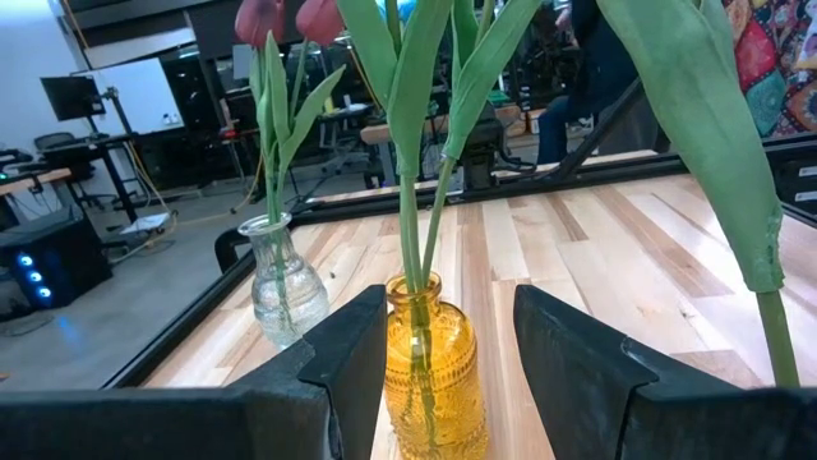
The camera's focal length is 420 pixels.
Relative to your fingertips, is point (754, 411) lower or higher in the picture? lower
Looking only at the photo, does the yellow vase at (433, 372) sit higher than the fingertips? no
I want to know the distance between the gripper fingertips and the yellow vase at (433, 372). 0.135 m
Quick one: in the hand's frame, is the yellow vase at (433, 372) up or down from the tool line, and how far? 0.096 m down
